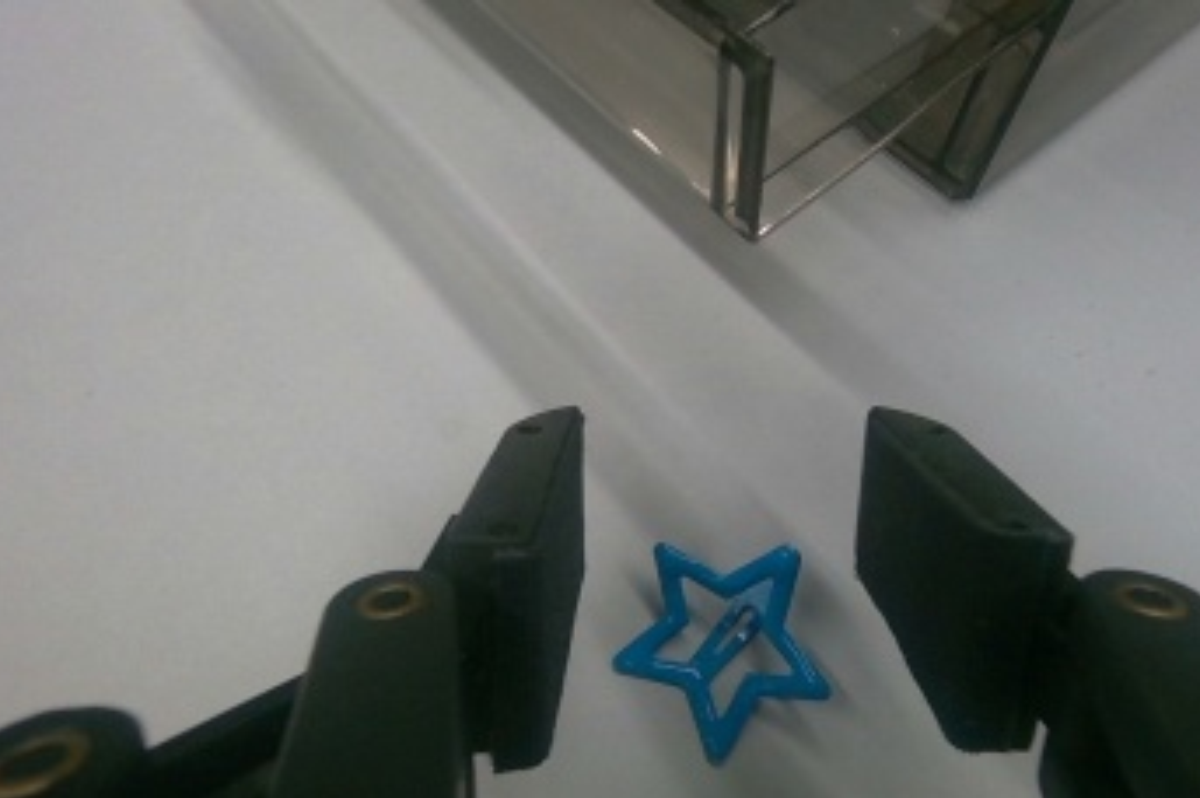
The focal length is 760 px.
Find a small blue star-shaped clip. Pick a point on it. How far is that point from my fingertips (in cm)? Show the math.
Where the fingertips would meet: at (703, 464), depth ≈ 11.2 cm
Small blue star-shaped clip: at (760, 586), depth ≈ 11.6 cm
Forward = object depth − fingertip depth = 11.6 − 11.2 = 0.4 cm
Right of the fingertips ≈ 0.9 cm
Down from the fingertips ≈ 1.9 cm
Total distance = √(forward² + right² + down²) = √(0.4² + 0.9² + 1.9²) = 2.1 cm
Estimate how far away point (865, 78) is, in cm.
10.0
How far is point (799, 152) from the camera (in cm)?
9.8
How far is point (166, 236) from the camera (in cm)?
15.0
